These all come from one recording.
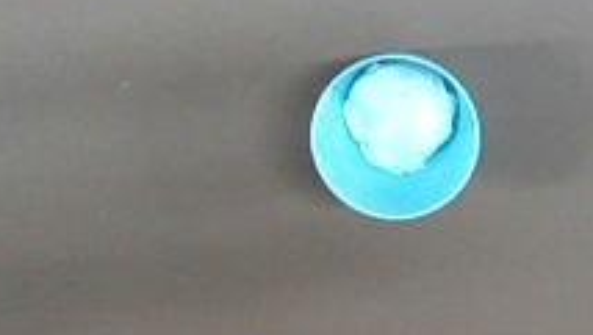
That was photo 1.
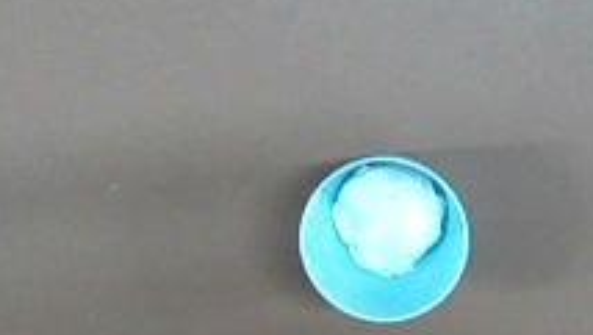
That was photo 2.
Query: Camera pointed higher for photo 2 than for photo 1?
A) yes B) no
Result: A)
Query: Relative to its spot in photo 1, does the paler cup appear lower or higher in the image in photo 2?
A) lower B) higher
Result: A)
